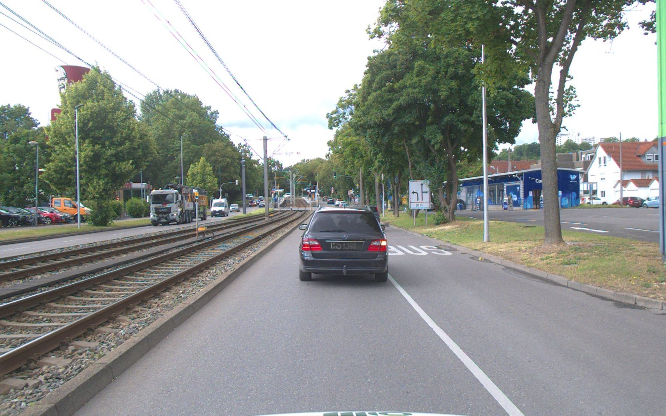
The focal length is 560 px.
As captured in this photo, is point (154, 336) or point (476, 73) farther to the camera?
point (476, 73)

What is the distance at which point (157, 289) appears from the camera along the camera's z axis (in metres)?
9.22

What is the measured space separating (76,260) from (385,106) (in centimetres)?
1784

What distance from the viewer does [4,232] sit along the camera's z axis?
1350 inches

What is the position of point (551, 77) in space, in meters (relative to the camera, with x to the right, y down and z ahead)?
(5.81, -3.29, 15.26)

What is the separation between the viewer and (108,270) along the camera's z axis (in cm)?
1275

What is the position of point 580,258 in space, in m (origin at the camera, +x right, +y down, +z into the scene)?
(5.45, 1.16, 12.61)

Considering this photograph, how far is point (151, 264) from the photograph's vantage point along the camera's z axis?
13.7 meters

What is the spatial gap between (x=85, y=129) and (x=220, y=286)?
3619 centimetres

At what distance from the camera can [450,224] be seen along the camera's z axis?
3032 centimetres

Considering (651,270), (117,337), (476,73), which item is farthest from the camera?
(476,73)

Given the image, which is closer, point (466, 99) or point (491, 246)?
point (491, 246)

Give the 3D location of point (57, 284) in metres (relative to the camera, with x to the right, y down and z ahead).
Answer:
(-5.31, 1.44, 10.57)

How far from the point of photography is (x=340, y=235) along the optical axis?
10.3m

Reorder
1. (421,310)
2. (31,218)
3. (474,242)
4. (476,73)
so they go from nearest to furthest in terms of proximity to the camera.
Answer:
(421,310), (476,73), (474,242), (31,218)

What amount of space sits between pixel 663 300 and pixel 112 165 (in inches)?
1573

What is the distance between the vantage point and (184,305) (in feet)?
25.2

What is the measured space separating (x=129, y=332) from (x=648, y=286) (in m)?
7.91

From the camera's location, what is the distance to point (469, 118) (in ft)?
96.3

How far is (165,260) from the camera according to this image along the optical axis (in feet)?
48.3

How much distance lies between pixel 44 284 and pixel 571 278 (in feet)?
32.4

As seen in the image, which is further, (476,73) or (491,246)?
(491,246)

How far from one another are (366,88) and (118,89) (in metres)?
23.6
